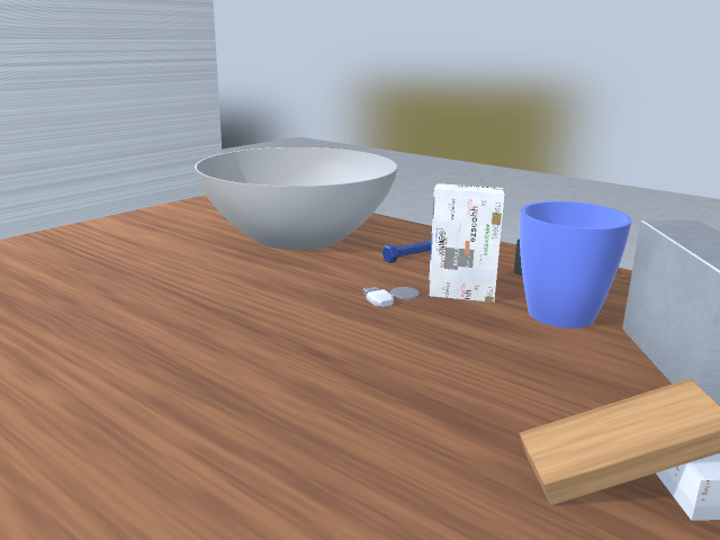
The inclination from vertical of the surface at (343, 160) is 16 degrees.
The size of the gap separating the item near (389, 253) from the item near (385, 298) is 75 millimetres.
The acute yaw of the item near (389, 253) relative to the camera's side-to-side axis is 34 degrees.
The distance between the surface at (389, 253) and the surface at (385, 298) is 105 millimetres.
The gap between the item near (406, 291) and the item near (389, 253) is 62 millimetres.
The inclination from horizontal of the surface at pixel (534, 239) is 84 degrees.
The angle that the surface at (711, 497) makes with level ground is 90 degrees.
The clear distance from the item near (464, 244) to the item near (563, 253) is 14 millimetres.
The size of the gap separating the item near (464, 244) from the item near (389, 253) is 68 millimetres.
